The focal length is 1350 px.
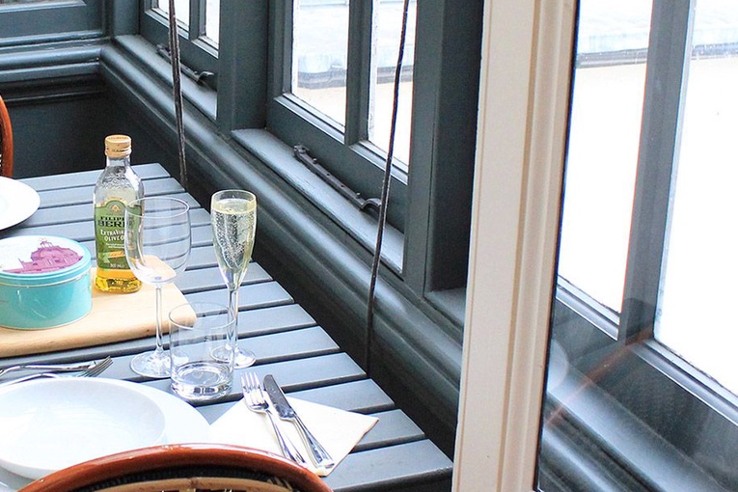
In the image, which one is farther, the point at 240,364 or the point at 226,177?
the point at 226,177

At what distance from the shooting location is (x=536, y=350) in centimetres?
129

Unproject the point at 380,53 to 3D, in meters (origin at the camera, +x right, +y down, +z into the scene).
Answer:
(0.02, -0.31, 2.16)

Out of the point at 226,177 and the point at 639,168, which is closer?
the point at 639,168

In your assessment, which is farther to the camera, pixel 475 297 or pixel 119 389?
pixel 119 389

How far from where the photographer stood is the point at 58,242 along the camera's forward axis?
201cm

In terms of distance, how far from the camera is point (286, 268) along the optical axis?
2292 mm

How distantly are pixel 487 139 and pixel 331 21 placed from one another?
1.09m

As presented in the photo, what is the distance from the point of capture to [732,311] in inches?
50.5

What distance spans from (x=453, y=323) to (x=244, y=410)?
1.01 feet

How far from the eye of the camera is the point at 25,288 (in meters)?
1.86

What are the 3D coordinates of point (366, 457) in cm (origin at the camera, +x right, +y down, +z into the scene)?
(0, 26, 164)

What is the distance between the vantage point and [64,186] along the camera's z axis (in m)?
2.46

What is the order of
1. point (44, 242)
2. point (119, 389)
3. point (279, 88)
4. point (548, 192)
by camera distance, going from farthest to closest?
point (279, 88) → point (44, 242) → point (119, 389) → point (548, 192)

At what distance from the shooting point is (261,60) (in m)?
2.48

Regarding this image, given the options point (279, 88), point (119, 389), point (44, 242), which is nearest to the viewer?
point (119, 389)

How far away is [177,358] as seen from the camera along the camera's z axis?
1764mm

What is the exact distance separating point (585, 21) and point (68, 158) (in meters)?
2.26

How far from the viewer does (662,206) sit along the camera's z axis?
4.40 feet

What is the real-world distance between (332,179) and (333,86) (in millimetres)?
230

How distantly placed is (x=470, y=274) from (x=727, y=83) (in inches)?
11.6

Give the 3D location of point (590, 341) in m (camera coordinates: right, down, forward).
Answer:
(0.21, 0.09, 1.30)

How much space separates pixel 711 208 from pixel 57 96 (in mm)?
2199
